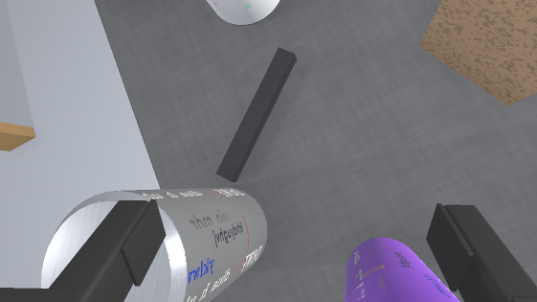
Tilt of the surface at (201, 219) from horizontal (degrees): 90
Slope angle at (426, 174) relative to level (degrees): 0
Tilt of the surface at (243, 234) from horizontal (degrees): 90
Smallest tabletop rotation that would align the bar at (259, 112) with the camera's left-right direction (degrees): 63
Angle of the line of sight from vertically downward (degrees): 17
